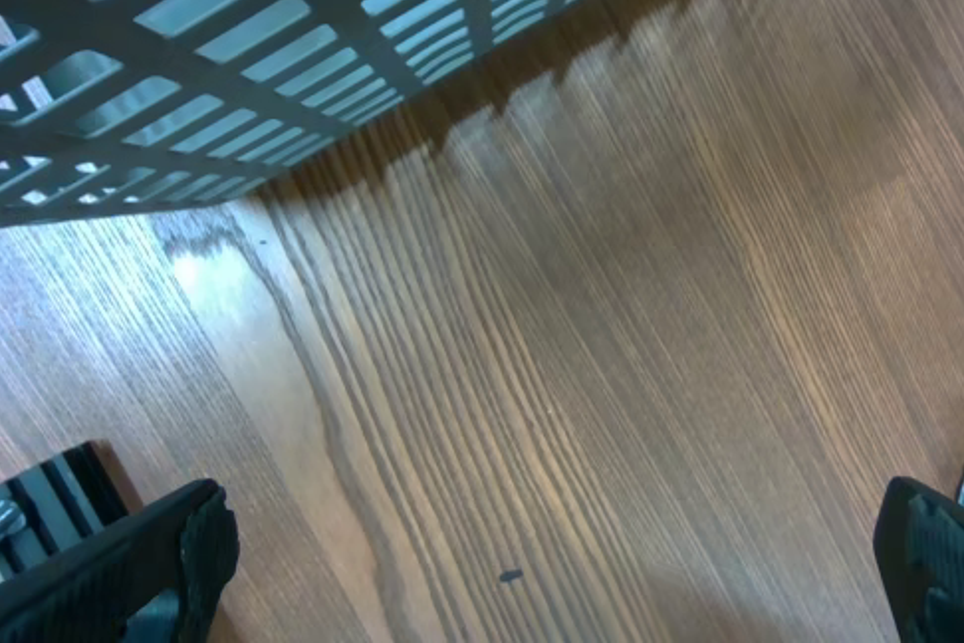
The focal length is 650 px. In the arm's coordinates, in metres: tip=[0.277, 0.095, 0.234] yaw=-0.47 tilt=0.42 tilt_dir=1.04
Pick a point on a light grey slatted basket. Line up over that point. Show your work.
Light grey slatted basket: at (155, 58)
Where the gripper would land: (543, 336)
Gap right in the image ≈ -0.084 m
Gap up in the image ≈ 0.082 m
Image right, in the arm's axes = (cos(yaw), sin(yaw)) = (cos(-0.47), sin(-0.47)) = (0.892, -0.453)
Image up, in the arm's axes = (-sin(yaw), cos(yaw)) = (0.453, 0.892)
Move = gap right × image right + gap up × image up = -0.084 × (0.892, -0.453) + 0.082 × (0.453, 0.892) = (-0.038, 0.111) m
Target = tip + move = (0.277, 0.095) + (-0.038, 0.111) = (0.239, 0.206) m
Length of the move = √((-0.038)² + 0.111²) = 0.117 m
Lined up to begin with (within 0.02 m)? 0.117 ≥ 0.02, so no
